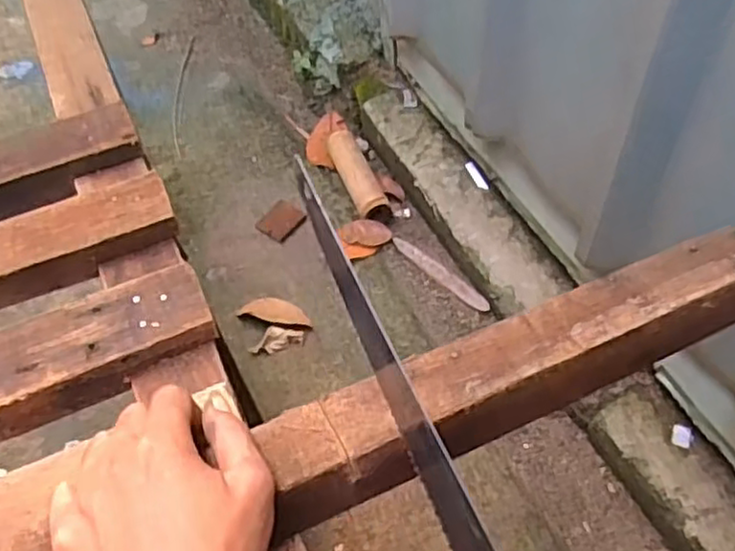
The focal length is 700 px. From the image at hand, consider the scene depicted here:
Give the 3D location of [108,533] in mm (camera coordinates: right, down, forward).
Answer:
(-114, 114, 308)

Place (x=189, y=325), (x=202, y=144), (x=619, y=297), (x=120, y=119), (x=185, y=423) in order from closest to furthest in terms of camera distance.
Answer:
(x=185, y=423), (x=619, y=297), (x=189, y=325), (x=120, y=119), (x=202, y=144)

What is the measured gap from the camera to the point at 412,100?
1.141 m

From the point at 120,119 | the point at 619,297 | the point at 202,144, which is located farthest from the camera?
the point at 202,144

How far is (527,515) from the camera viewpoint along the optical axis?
0.809m

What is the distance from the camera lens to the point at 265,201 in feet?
3.729

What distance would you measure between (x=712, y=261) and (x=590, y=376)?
0.345 ft

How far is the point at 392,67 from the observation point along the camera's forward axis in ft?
3.881

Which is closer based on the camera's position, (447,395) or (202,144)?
(447,395)

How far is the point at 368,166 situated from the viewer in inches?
44.03

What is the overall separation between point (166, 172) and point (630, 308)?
0.940 metres

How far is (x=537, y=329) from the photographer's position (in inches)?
15.81

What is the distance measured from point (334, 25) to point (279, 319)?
0.581 meters

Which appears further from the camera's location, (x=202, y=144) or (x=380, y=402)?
(x=202, y=144)

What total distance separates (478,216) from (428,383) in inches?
25.57

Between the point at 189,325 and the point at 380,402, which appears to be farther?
the point at 189,325

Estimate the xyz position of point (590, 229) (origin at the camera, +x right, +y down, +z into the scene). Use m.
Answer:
(0.244, -0.051, 0.762)

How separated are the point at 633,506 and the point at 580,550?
81mm

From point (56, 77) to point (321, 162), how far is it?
55.3 cm

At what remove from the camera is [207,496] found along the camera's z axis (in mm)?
314

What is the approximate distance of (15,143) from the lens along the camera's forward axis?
1.913 ft

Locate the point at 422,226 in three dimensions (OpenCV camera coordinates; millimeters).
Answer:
(86, -77, 1094)

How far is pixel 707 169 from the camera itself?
623 millimetres
